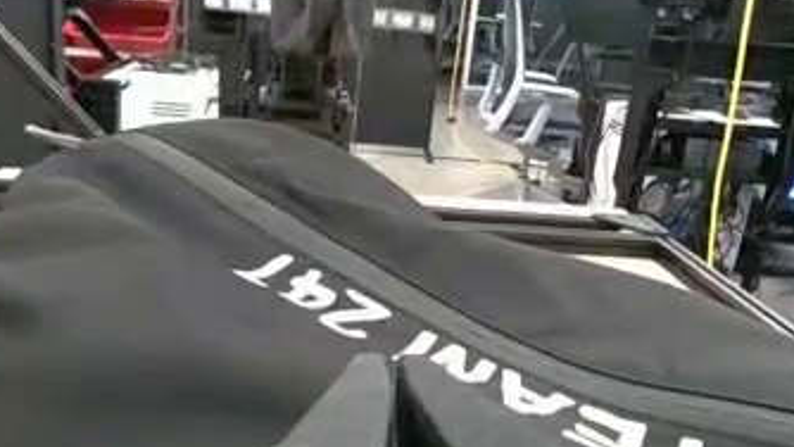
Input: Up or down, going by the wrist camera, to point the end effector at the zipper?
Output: Down.
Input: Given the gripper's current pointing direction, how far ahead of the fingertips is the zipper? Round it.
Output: 15 cm.
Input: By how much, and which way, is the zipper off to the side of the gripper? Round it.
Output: Right by 14 cm.
